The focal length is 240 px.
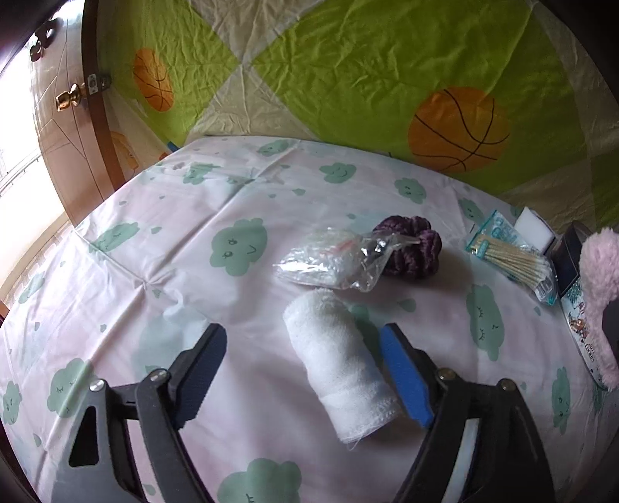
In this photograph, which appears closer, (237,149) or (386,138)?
(386,138)

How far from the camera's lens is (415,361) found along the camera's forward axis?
8.0 cm

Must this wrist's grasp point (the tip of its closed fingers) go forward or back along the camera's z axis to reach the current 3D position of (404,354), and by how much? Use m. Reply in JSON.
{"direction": "back", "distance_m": 0.044}

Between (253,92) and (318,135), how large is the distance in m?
0.12

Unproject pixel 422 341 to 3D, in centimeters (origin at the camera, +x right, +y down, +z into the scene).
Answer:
(7.8, 5.0, 13.5)

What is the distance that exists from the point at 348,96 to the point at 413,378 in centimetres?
31.9

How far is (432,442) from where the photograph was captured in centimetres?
4.3

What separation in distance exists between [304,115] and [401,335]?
32.6 cm

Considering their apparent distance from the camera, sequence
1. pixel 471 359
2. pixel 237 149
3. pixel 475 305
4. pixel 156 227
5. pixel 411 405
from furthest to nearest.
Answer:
1. pixel 237 149
2. pixel 156 227
3. pixel 475 305
4. pixel 471 359
5. pixel 411 405

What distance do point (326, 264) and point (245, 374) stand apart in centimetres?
8.2

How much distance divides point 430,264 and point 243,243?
0.473 ft

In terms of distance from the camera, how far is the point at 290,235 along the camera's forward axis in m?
0.20

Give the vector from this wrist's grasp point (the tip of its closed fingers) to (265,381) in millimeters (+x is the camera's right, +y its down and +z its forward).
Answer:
(-20, 29, -13)

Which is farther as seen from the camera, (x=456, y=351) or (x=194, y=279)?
(x=194, y=279)

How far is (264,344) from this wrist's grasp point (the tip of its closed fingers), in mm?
25

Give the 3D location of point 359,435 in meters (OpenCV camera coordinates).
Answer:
(0.024, 0.073, 0.080)

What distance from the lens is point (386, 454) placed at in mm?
89

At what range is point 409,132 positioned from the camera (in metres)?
0.26

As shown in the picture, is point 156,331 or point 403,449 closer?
point 403,449

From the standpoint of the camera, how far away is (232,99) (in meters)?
0.31

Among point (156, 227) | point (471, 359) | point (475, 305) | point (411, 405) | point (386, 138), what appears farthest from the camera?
point (386, 138)

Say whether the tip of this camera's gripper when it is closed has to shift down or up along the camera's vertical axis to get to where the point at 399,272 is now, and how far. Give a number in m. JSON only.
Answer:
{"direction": "up", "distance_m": 0.029}

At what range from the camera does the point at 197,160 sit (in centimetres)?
31.2

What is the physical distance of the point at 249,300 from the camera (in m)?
0.15

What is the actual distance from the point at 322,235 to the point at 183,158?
0.30 metres

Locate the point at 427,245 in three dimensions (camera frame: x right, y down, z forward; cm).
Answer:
(8.9, -1.4, 15.3)

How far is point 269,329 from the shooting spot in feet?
0.46
